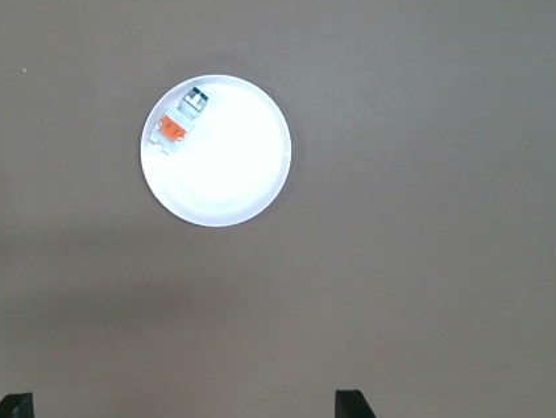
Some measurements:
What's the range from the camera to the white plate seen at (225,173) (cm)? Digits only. 64.0
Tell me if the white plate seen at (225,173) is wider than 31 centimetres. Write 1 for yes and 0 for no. 0
